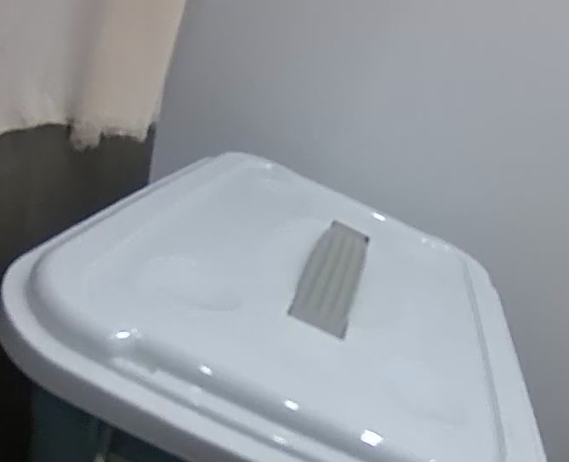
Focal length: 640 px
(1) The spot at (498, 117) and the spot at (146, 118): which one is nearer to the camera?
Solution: spot at (146, 118)
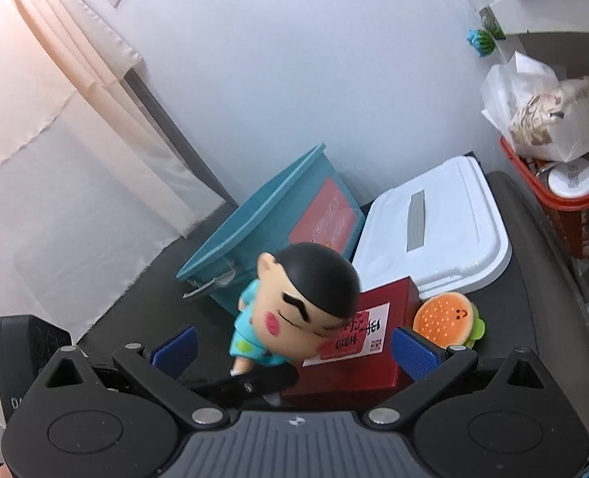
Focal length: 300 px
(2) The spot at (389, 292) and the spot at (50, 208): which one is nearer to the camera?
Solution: spot at (389, 292)
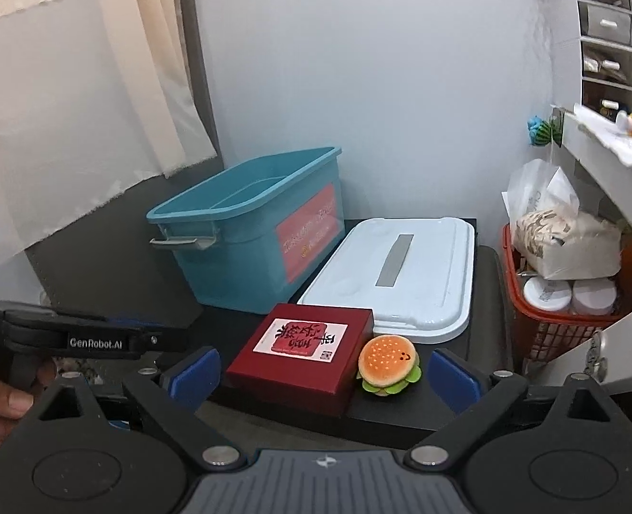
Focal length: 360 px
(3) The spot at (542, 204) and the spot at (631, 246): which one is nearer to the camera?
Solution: spot at (631, 246)
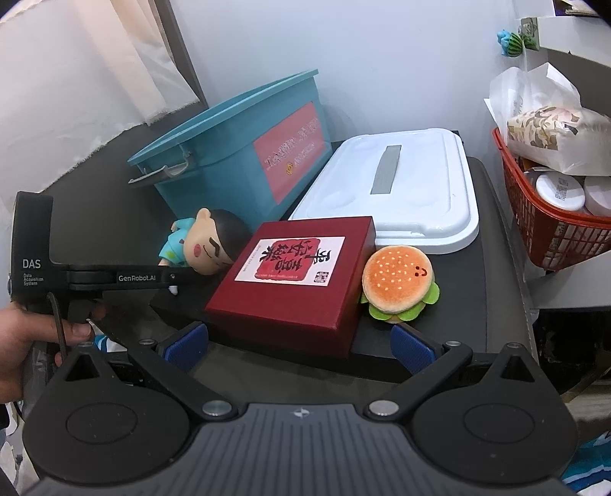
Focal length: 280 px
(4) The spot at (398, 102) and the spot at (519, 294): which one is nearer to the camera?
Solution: spot at (519, 294)
